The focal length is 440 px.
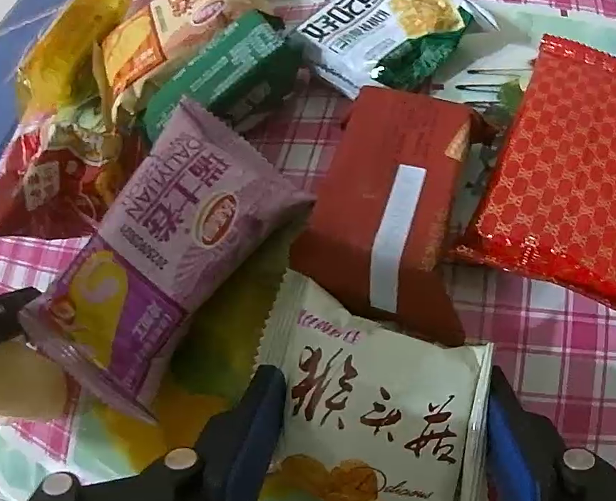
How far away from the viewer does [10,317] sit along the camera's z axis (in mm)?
141

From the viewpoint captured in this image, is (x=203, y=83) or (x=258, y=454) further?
(x=203, y=83)

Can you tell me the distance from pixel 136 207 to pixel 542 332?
13.2 centimetres

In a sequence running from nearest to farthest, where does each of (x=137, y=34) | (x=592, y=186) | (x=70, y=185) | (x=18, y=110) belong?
(x=592, y=186) → (x=70, y=185) → (x=137, y=34) → (x=18, y=110)

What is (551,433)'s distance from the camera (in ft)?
0.252

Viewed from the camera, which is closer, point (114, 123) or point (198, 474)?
point (198, 474)

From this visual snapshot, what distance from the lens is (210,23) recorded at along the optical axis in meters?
0.186

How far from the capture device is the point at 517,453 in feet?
0.242

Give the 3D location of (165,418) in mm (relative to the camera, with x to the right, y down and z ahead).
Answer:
(-53, 60, 145)

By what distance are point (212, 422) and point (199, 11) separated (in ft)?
0.599

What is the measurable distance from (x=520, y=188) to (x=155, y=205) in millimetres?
116

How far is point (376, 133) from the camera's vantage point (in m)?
0.136

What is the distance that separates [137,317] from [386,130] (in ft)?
0.324

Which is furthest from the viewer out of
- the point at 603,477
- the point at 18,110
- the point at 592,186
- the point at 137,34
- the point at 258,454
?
the point at 18,110

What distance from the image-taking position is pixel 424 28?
0.149 metres

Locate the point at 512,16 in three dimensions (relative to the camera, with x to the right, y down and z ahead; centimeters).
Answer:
(9.4, -11.4, 17.1)

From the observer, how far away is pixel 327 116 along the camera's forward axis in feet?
0.583

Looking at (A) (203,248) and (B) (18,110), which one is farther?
(B) (18,110)

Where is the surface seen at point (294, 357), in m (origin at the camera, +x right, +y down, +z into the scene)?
(-0.004, 0.030, 0.120)

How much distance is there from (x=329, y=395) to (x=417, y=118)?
0.089m

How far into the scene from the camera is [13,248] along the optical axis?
211 mm

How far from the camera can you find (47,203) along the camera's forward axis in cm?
15.8

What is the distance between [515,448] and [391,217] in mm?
71
